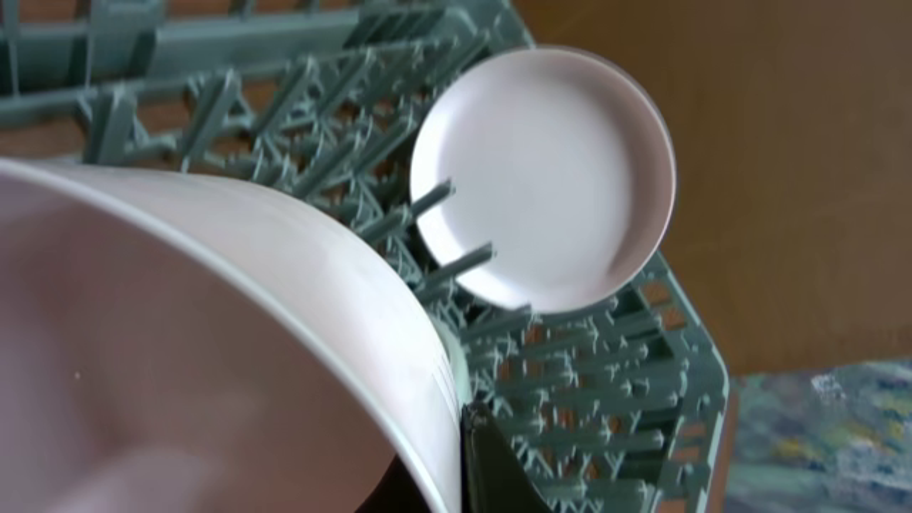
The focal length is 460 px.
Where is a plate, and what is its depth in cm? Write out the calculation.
Position in the image: (546, 141)
Endpoints: (411, 180), (674, 180)
Size in pixels = 674 - 411 = 263 px
Actual size ≈ 18.4 cm
Depth = focal length · actual size / size in pixels = 460 · 18.4 / 263 = 32.2 cm
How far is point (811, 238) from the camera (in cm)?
58.9
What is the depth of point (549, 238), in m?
0.360
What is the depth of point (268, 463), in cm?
12.0
